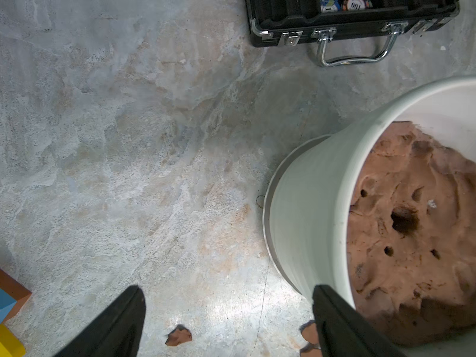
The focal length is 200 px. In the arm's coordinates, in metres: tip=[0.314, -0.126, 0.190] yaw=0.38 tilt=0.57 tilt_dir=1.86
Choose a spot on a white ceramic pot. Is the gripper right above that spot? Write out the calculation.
White ceramic pot: pixel (465, 109)
Where the gripper would land: (222, 233)
Offset right in the picture ~ 0.189 m
Offset up in the picture ~ 0.106 m
Picture right, in the arm's axes = (cos(yaw), sin(yaw)) = (cos(0.38), sin(0.38)) = (0.929, 0.371)
Picture up, in the arm's axes = (-sin(yaw), cos(yaw)) = (-0.371, 0.929)
Move = offset right * picture right + offset up * picture up = 0.189 * (0.929, 0.371) + 0.106 * (-0.371, 0.929) = (0.136, 0.169) m
Goal = tip + move = (0.314, -0.126) + (0.136, 0.169) = (0.450, 0.043) m
Length of the move = sqrt(0.136**2 + 0.169**2) = 0.217 m
Lined up (within 0.02 m)? 0.217 >= 0.02, so no
